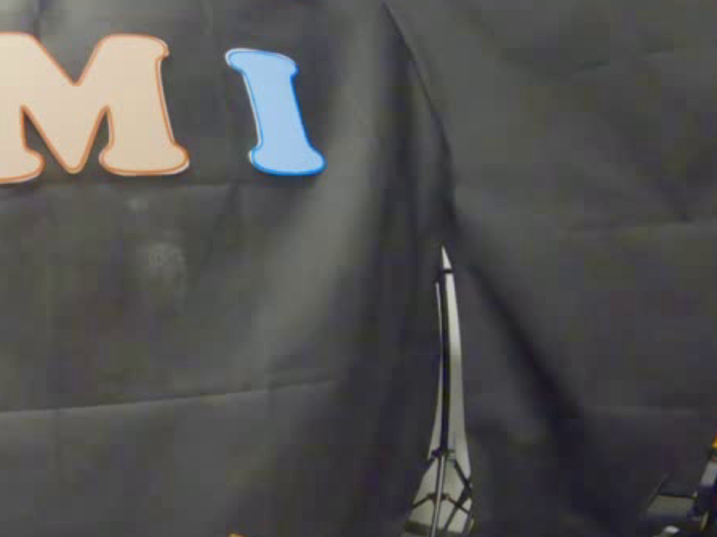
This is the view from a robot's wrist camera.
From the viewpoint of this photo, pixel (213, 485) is 0.704 m away.
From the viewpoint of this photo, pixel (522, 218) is 1.058 m away.
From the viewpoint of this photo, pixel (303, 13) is 1.121 m away.
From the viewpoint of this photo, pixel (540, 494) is 0.950 m away.
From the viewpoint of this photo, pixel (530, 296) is 1.015 m away.
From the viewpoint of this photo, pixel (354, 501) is 0.868 m away.
